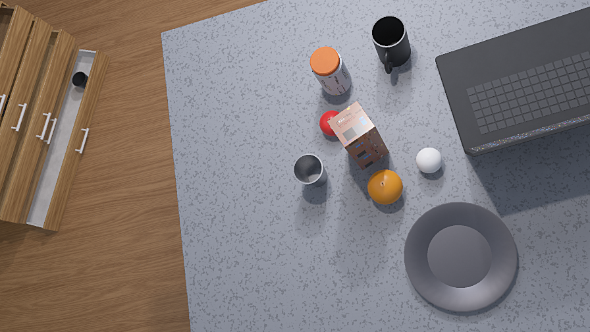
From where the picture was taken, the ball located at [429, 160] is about 1.28 m away.
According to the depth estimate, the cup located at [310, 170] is 1.40 m from the camera.
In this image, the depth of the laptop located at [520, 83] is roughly 1.31 m.
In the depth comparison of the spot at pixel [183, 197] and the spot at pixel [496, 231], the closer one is the spot at pixel [496, 231].
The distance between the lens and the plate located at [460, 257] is 1.27 m.
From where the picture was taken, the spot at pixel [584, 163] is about 1.24 m away.
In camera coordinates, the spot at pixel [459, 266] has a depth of 1.26 m.
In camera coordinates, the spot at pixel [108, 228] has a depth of 2.59 m.
